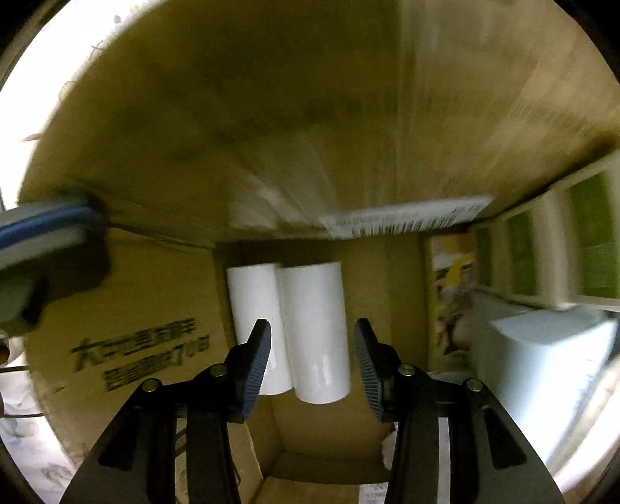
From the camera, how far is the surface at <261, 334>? Approx. 10.0 cm
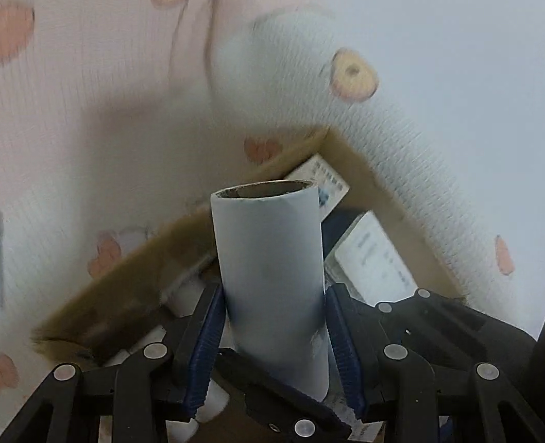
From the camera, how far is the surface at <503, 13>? Approx. 24.8 cm
